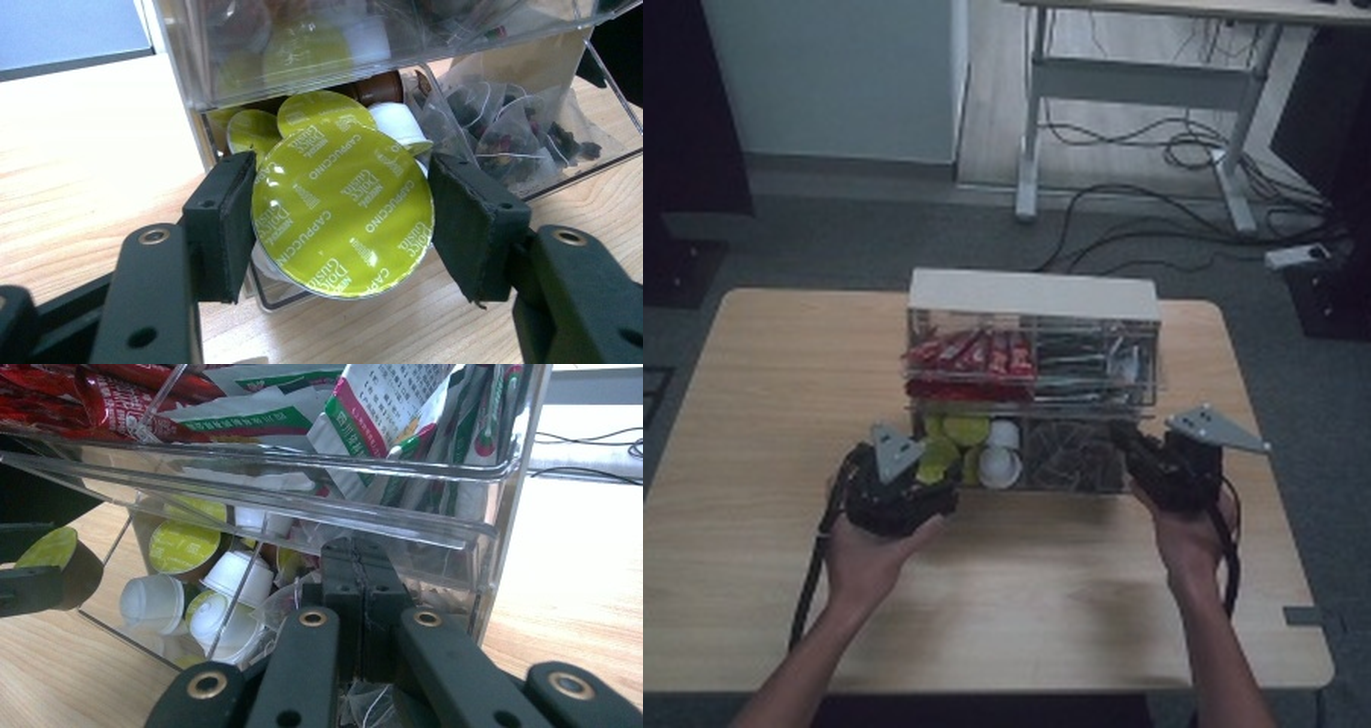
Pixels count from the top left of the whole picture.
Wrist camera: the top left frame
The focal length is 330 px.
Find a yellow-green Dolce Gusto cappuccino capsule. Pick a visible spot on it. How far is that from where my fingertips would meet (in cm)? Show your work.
Where the fingertips would meet: at (336, 168), depth ≈ 10.8 cm
Yellow-green Dolce Gusto cappuccino capsule: at (340, 208), depth ≈ 8.5 cm
Ahead = object depth − fingertip depth = 8.5 − 10.8 = -2.3 cm
Right of the fingertips ≈ 0.0 cm
Down from the fingertips ≈ 1.1 cm
Straight-line distance = √(ahead² + right² + down²) = √((-2.3)² + 0.0² + 1.1²) = 2.5 cm
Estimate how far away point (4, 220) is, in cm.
24.5
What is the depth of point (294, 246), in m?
0.08
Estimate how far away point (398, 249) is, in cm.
8.5
